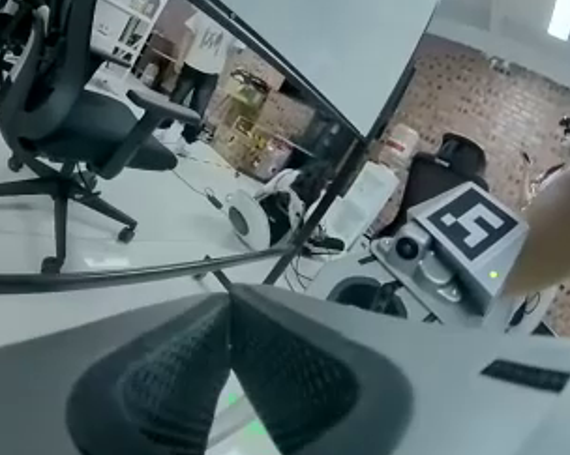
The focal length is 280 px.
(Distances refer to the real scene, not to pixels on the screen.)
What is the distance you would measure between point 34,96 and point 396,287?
952 mm

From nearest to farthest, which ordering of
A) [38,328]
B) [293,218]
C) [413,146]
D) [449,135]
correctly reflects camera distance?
[38,328]
[449,135]
[293,218]
[413,146]

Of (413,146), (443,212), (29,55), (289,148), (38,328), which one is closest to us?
(443,212)

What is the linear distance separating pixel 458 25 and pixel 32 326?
464.7 centimetres

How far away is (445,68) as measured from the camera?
9.845 feet

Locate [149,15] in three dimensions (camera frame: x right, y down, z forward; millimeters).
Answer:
(-1839, -2882, 2865)

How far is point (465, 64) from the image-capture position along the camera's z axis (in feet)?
9.443

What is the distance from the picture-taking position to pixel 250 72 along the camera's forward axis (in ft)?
12.723

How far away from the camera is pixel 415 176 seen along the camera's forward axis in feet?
5.921

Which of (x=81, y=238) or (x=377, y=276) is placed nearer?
(x=377, y=276)

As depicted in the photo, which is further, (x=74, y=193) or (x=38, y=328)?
(x=74, y=193)

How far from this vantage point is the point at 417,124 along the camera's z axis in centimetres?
324.7

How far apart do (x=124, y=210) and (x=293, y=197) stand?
45.06 inches

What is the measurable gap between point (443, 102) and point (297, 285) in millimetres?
2809

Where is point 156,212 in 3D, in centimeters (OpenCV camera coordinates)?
(-76.3, -6.5, 159.8)

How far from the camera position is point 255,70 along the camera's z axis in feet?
12.596

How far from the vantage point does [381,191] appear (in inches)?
119.95

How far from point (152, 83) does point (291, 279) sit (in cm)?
508.9

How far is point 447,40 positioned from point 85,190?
4.134 meters

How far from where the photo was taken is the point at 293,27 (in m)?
0.388

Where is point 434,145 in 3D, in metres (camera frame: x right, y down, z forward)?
(1.810, -0.893, 3.191)

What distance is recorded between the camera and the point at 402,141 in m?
3.001

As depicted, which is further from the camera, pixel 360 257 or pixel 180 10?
pixel 180 10
